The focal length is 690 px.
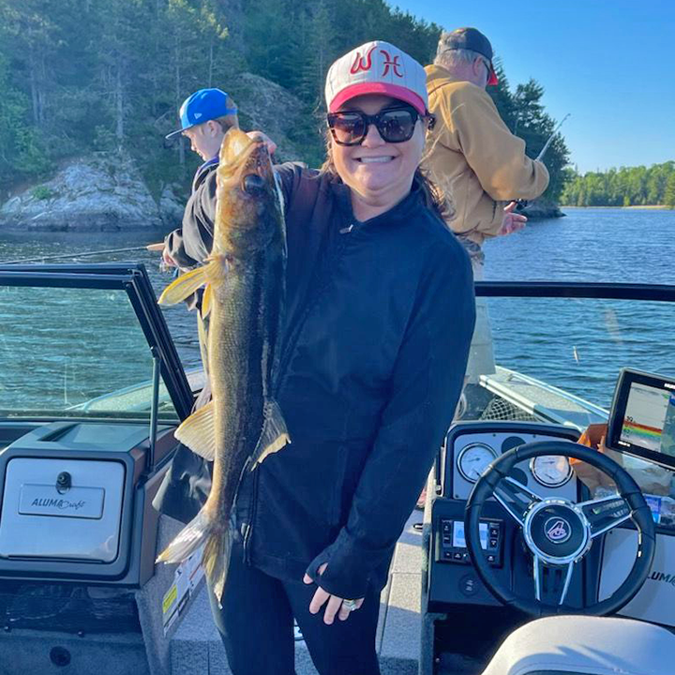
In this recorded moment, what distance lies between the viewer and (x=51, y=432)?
2.76 m

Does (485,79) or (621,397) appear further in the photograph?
(485,79)

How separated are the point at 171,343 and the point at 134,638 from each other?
113cm

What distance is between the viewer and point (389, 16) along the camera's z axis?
7881cm

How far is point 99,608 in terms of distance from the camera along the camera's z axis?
2596 millimetres

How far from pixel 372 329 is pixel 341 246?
0.78 ft

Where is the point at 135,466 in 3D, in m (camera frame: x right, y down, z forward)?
(-0.75, 0.48, 2.57)

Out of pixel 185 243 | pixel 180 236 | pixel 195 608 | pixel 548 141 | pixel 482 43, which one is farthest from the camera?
pixel 548 141

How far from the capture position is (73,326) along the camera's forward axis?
2895mm

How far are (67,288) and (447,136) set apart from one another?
2.20 meters

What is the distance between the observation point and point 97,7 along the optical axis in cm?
6531

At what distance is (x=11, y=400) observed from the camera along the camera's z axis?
10.1 ft

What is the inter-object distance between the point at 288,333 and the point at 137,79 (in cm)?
7053

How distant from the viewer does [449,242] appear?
5.82ft

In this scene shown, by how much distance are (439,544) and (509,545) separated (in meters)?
0.25

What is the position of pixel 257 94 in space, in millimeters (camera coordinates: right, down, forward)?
(-8434, -25598, 73000)

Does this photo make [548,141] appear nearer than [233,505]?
No

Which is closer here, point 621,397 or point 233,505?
point 233,505

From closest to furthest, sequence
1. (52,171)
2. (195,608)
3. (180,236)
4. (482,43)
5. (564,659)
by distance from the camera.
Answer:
(564,659) → (180,236) → (195,608) → (482,43) → (52,171)

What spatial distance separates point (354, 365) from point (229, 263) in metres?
0.40

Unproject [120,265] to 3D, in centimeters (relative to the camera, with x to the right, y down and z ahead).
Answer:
(-81, -27, 258)

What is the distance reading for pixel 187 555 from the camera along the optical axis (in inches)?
73.8

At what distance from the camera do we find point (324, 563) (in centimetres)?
176
